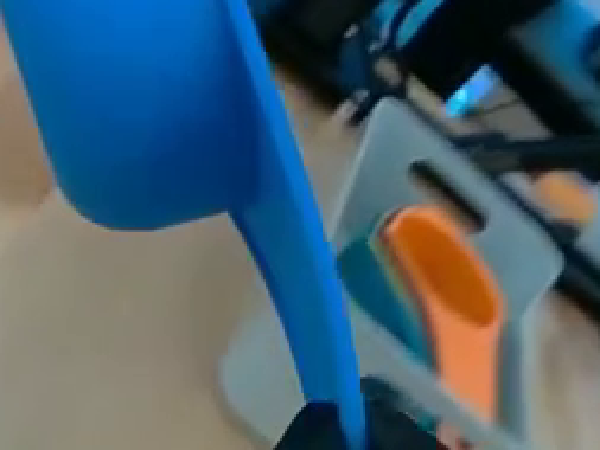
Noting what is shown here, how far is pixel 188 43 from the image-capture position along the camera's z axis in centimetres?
13.5

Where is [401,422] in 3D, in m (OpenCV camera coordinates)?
(0.013, 0.025, 0.097)

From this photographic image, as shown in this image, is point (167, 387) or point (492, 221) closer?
point (167, 387)

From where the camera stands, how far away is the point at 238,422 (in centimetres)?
31.0

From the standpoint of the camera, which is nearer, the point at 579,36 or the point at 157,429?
the point at 157,429

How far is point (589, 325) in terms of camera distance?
2.118ft

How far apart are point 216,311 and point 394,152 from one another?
14.4 cm

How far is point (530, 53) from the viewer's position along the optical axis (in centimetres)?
90.4

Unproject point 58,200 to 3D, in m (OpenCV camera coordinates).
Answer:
(-0.103, -0.010, 0.325)

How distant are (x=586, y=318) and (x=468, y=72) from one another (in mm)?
401

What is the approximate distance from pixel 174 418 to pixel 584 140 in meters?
0.409

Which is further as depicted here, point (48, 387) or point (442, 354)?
point (442, 354)

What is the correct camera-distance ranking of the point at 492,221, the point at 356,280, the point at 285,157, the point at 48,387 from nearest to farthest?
1. the point at 285,157
2. the point at 48,387
3. the point at 356,280
4. the point at 492,221

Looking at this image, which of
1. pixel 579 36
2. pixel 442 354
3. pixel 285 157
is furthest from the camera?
pixel 579 36

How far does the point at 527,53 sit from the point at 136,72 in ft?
2.757

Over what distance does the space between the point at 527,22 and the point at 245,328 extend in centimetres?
73.8

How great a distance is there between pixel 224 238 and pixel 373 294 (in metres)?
0.083

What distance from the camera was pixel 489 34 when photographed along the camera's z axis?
36.43 inches

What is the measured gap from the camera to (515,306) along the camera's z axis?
0.422m

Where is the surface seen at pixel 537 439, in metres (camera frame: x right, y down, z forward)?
(0.145, 0.132, 0.465)

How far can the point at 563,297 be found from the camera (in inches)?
25.27

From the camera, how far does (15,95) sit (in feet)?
1.149

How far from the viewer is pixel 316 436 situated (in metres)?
0.090
